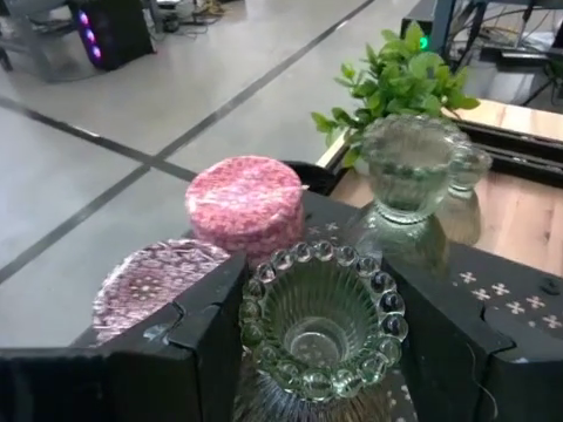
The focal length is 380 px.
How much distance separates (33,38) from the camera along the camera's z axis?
2.318m

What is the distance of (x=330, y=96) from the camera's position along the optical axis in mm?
2198

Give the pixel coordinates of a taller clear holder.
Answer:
(408, 158)

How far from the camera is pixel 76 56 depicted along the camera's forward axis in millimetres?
2884

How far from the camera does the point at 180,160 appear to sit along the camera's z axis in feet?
6.053

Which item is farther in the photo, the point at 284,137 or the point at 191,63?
the point at 191,63

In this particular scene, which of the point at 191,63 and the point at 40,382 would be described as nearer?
the point at 40,382

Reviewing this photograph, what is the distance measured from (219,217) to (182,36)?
329.6 cm

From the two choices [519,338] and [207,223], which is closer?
[519,338]

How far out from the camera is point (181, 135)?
200.1cm

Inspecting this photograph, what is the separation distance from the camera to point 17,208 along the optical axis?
1.676 m

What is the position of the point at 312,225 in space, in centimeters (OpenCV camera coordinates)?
(1.7, 0.8, 20.7)

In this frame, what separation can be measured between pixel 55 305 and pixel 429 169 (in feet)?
4.791

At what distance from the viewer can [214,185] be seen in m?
0.175

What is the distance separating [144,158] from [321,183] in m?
1.638

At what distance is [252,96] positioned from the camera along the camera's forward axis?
2.260 metres

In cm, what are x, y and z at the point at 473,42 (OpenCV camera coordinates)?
(106.5, -93.5, 210.1)

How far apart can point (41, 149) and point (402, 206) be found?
90.12 inches
